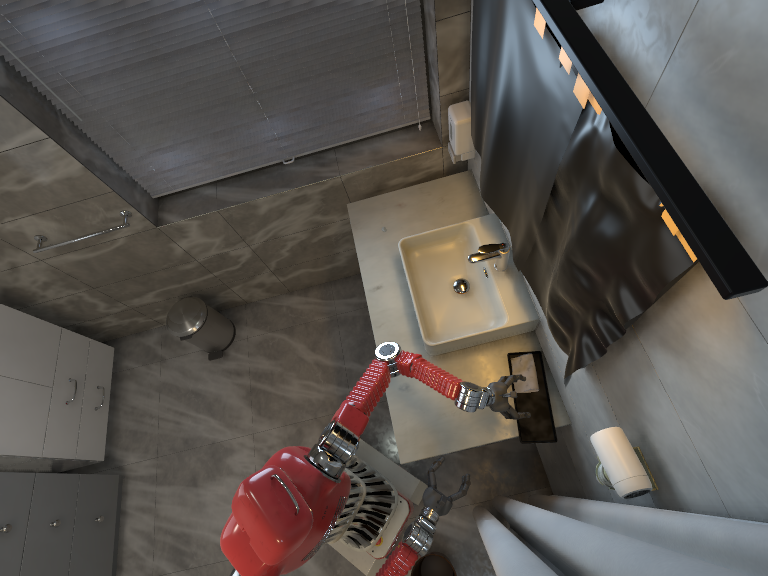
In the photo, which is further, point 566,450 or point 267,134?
point 267,134

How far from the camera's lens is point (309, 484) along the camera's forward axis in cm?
111.8

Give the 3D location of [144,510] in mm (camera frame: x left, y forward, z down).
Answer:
(1349, 2347, 1253)

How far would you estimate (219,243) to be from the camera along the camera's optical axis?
7.121 ft

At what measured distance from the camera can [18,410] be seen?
199.1 cm

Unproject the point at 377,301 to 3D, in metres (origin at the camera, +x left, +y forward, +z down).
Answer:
(0.028, 1.766, 0.057)

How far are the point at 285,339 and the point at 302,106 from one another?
1.46 m

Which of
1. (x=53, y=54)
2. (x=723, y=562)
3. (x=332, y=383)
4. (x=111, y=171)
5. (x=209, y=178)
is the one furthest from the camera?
(x=332, y=383)

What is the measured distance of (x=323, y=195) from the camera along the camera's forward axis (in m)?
2.01

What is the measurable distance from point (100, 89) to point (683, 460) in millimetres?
1995

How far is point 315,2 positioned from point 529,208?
0.97 meters

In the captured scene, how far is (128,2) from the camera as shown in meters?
1.26

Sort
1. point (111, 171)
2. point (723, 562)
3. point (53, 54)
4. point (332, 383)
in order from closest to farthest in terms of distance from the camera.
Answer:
point (723, 562), point (53, 54), point (111, 171), point (332, 383)

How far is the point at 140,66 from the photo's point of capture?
1.44m

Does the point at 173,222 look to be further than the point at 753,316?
Yes

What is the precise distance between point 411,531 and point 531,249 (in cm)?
91.1

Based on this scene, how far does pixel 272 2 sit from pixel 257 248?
121.8cm

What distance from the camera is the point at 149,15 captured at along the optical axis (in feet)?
4.25

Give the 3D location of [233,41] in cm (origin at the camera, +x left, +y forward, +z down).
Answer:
(51.2, 141.7, -83.8)

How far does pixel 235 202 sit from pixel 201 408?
1348mm

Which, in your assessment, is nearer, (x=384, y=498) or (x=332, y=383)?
(x=384, y=498)

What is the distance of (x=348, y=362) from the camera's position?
8.243 ft

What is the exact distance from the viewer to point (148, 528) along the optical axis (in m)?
2.30
